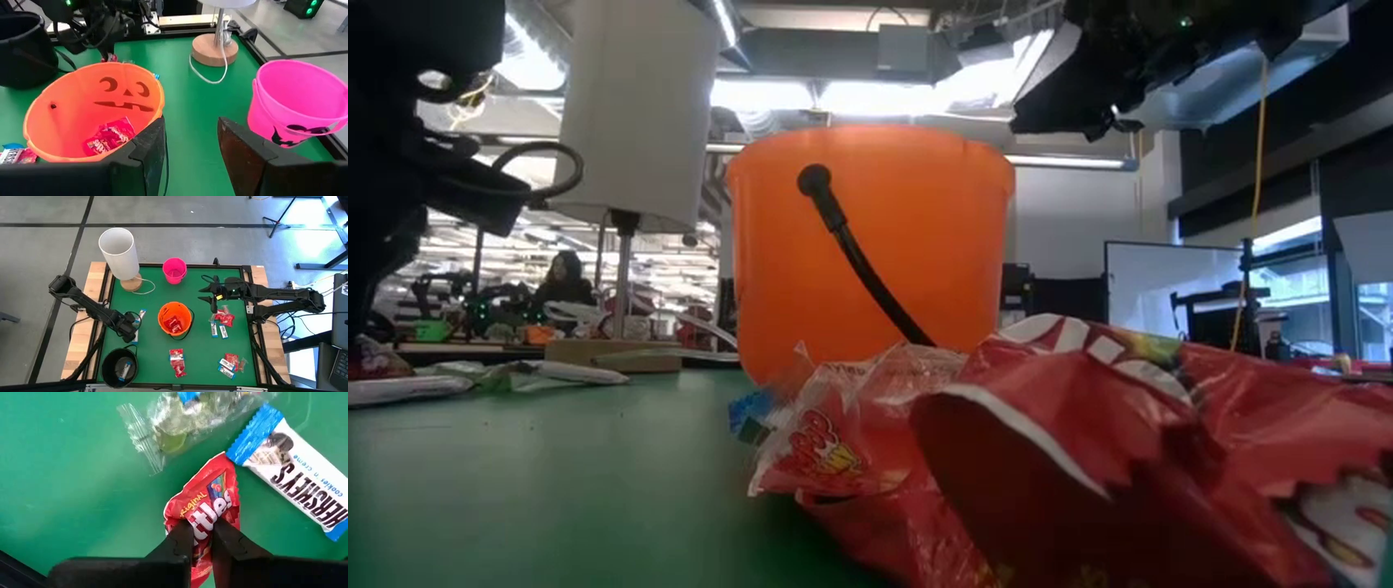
the white-and-blue bar at <294, 468> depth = 98 mm
the red packet at <209, 514> distance from lens = 89 mm
distance from camera to the point at <111, 530> = 118 mm
